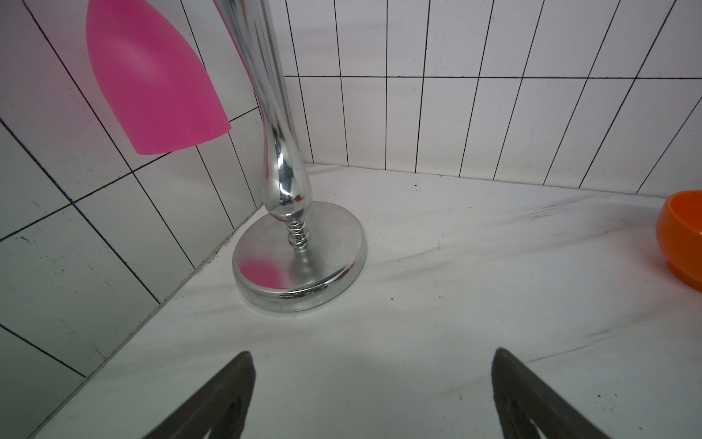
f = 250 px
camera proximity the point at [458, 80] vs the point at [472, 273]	the point at [472, 273]
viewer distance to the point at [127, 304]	0.257 m
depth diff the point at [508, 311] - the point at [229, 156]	-0.133 m
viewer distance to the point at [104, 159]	0.226 m
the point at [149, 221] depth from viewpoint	0.265 m
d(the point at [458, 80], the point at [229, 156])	0.351 m
